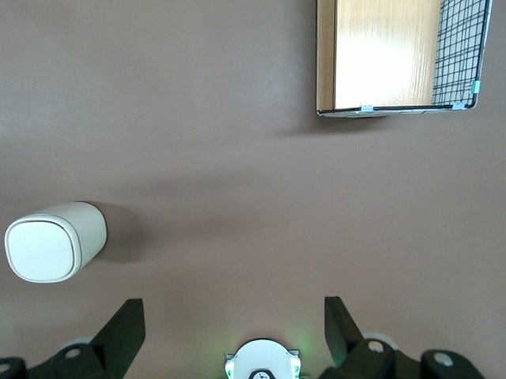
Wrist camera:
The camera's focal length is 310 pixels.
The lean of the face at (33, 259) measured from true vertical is 89°.
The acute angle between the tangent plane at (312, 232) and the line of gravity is 90°.
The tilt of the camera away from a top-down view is 13°.
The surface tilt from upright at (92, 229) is 4°.
